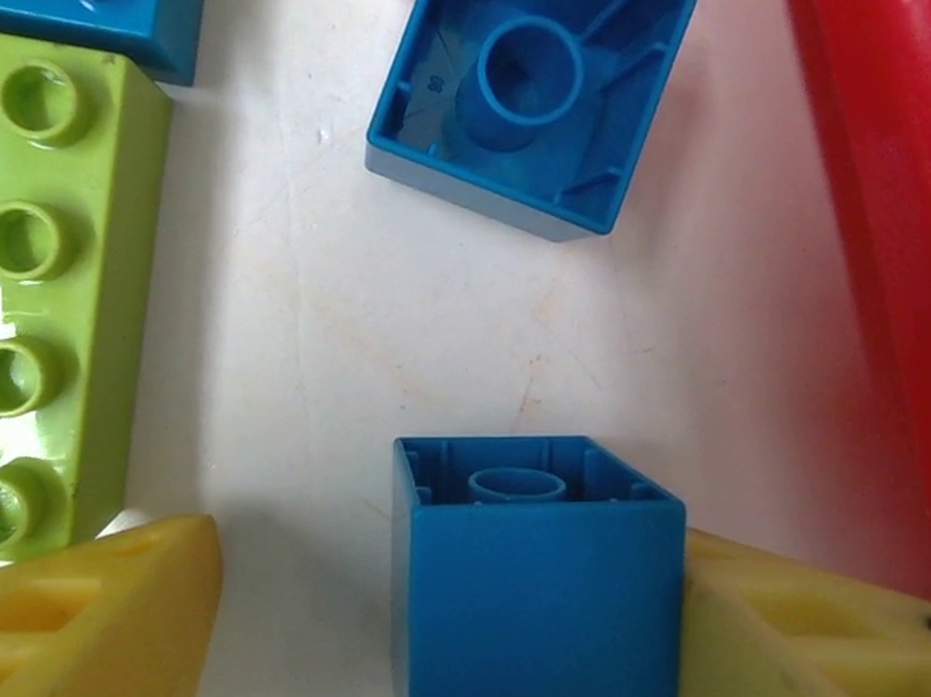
Operator: What sign is the light green plastic brick at [33, 142]'s horizontal offset from centre if rightward counts as positive, positive or negative?
Robot: Negative
Operator: If this picture were rotated 180 degrees, would the blue lego at [541, 42] end up to the left or right of the light green plastic brick at [33, 142]?
Robot: Left
